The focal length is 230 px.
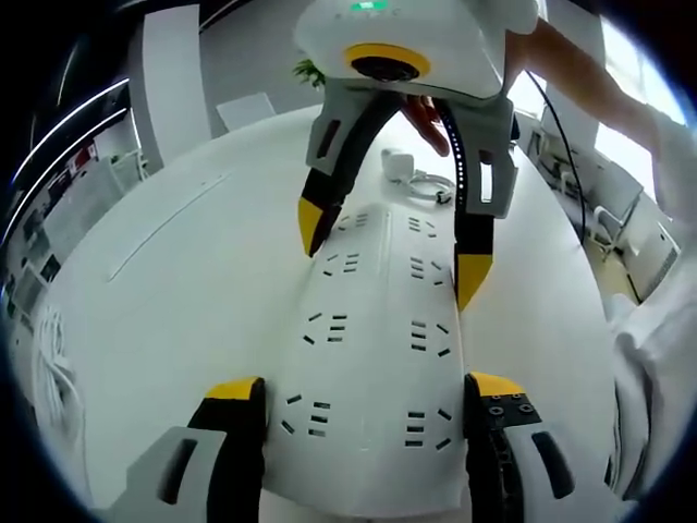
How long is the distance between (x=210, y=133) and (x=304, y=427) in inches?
113.74

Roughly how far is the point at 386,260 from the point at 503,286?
0.106m

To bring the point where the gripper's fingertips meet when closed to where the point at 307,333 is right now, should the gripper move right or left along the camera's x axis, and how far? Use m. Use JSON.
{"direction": "left", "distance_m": 0.021}

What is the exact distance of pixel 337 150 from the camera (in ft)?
0.402

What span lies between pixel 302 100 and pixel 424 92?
2726 mm

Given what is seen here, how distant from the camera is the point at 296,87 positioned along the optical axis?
1868mm

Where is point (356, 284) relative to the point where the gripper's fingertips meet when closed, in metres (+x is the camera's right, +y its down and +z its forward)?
(0.002, -0.043, 0.005)

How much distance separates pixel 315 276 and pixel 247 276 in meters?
0.074

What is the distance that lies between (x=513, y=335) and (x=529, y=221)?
0.181m

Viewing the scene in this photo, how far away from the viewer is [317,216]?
14.9 cm

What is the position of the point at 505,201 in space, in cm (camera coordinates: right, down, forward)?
(7.8, -3.7, 9.9)

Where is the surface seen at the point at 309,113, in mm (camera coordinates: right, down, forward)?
(-207, -684, 809)

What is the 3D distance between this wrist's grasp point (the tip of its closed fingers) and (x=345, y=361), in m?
0.032

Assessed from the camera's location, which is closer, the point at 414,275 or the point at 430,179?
the point at 414,275

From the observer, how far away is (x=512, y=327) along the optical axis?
13.5 cm

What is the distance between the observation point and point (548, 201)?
0.903ft

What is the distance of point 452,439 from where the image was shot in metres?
0.071

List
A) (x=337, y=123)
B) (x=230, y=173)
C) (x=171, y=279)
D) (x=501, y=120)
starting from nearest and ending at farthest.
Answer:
1. (x=501, y=120)
2. (x=337, y=123)
3. (x=171, y=279)
4. (x=230, y=173)

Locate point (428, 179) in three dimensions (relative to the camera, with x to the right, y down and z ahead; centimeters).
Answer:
(9.4, -12.4, 27.9)

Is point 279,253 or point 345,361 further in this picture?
point 279,253

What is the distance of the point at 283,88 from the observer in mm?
1879

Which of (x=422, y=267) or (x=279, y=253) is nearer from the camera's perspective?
(x=422, y=267)

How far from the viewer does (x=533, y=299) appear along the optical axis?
15.0 centimetres

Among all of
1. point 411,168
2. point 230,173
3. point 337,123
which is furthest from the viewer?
point 230,173

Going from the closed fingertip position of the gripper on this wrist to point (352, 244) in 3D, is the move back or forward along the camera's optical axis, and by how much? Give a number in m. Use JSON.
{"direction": "forward", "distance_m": 0.030}

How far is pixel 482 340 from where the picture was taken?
0.131m

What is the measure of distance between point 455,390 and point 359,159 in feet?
0.448
